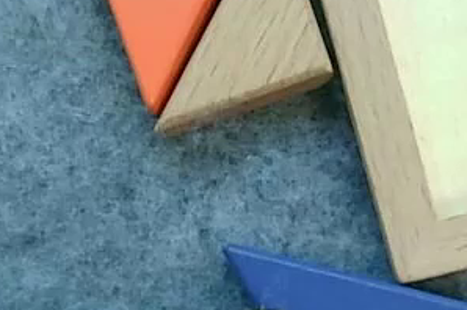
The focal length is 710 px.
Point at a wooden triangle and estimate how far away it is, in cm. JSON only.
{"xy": [257, 55], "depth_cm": 12.7}
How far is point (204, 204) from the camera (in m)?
0.134
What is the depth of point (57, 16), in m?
0.139
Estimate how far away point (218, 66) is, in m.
0.127
